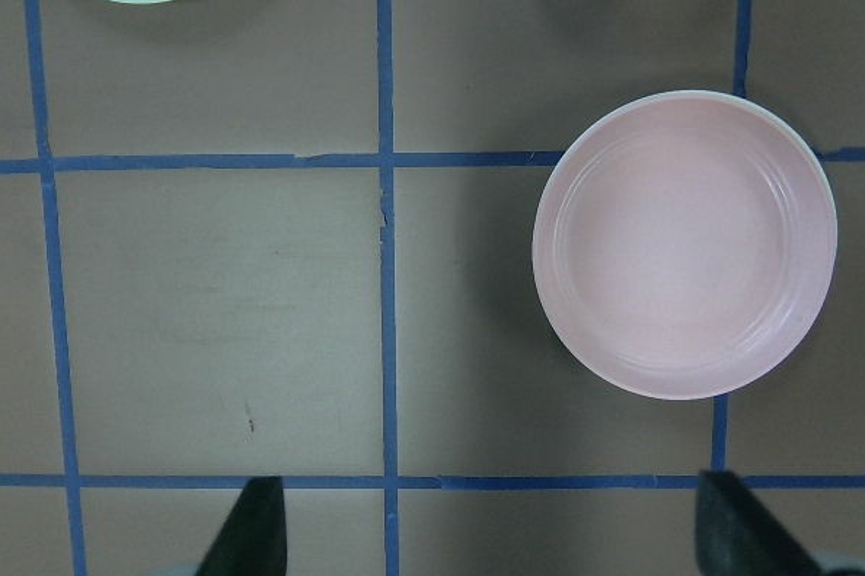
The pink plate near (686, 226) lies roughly 14 inches from the fingertips.
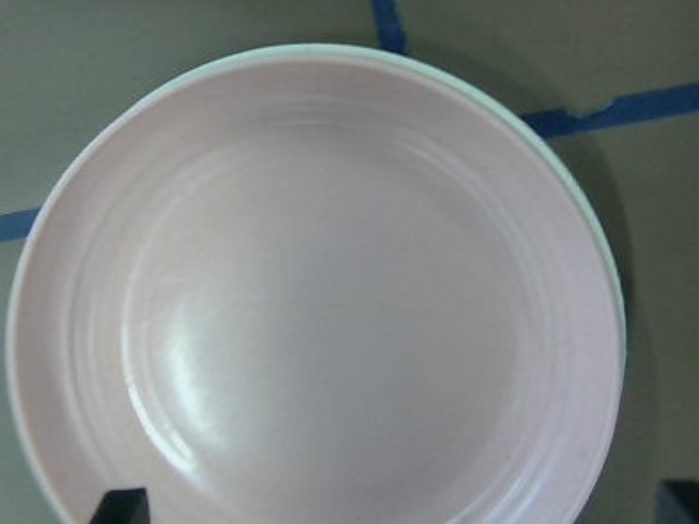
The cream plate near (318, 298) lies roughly 6 inches from the fingertips.
